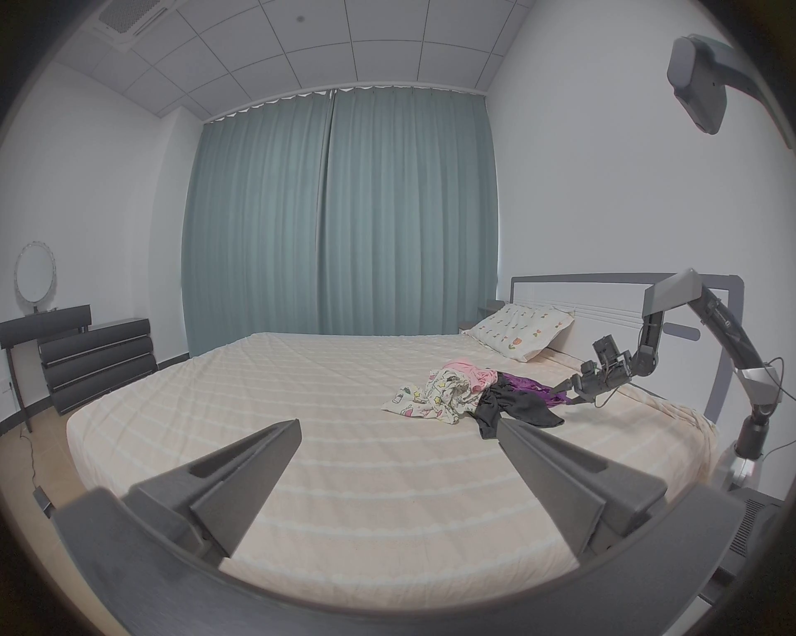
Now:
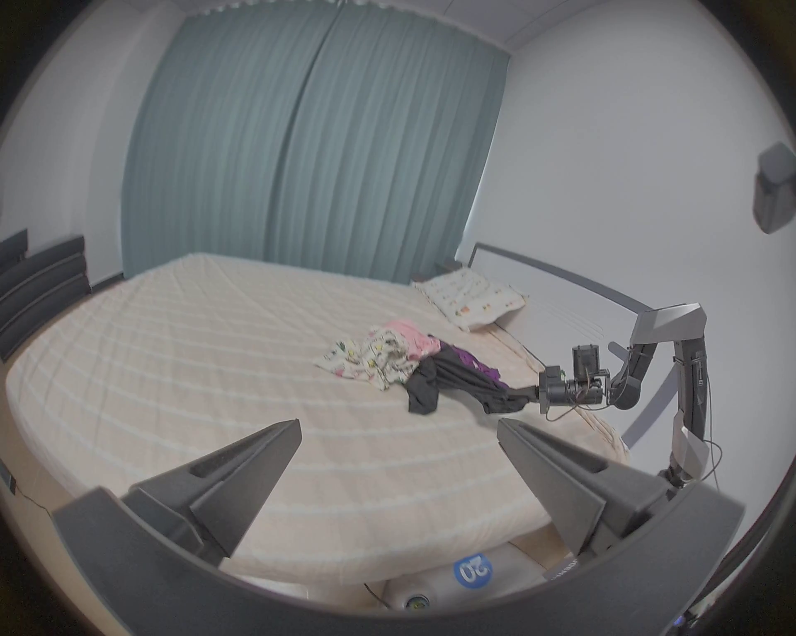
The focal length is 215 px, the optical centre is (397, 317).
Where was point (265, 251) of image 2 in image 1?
[320, 326]
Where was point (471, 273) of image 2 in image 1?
[514, 307]
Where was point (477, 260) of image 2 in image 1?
[517, 294]
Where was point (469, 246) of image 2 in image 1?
[506, 284]
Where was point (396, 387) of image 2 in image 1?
[465, 419]
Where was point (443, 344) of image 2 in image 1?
[502, 374]
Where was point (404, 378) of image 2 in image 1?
[473, 408]
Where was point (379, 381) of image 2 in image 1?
[448, 416]
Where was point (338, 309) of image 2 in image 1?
[396, 363]
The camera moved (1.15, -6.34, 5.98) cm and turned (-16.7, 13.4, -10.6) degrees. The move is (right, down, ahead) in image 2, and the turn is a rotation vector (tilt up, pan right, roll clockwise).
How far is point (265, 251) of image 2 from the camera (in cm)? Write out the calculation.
Match in image 1: (320, 326)
Lens distortion: too large to triangulate
Depth by eye ≈ 154.5 cm
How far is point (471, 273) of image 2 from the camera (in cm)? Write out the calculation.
Match in image 1: (514, 307)
Lens distortion: too large to triangulate
Depth by eye ≈ 144.6 cm
